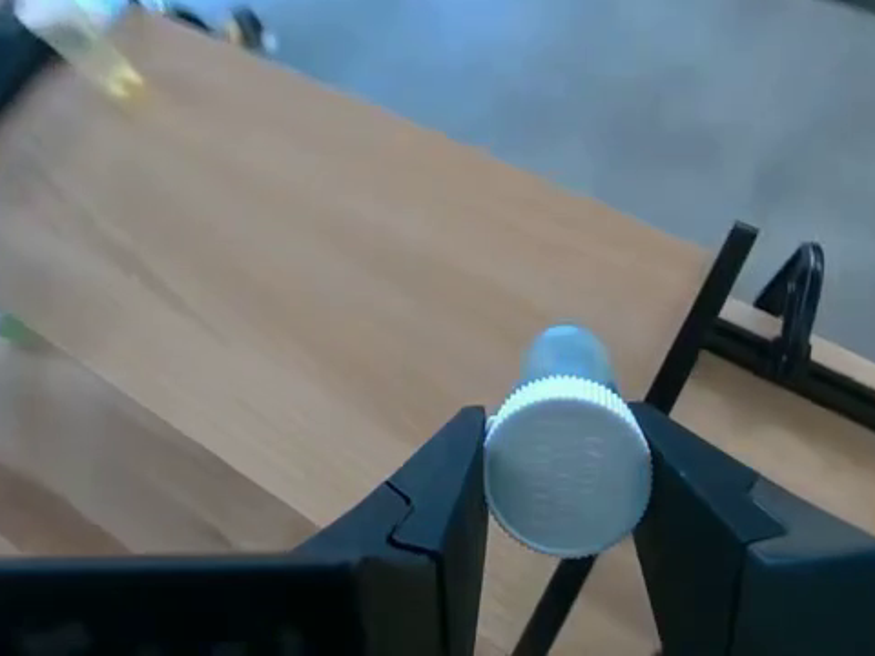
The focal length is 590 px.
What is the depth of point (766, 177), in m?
1.342
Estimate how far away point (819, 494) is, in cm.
37.1
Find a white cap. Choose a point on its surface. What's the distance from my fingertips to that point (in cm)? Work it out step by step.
Where the fingertips would meet: at (559, 428), depth: about 10.9 cm
White cap: at (569, 461), depth: about 8.5 cm
Forward = object depth - fingertip depth = 8.5 - 10.9 = -2.4 cm
Right of the fingertips: about -0.1 cm
Down from the fingertips: about 0.1 cm
Straight-line distance = sqrt(forward^2 + right^2 + down^2) = sqrt((-2.4)^2 + (-0.1)^2 + 0.1^2) = 2.4 cm
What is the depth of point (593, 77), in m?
1.478
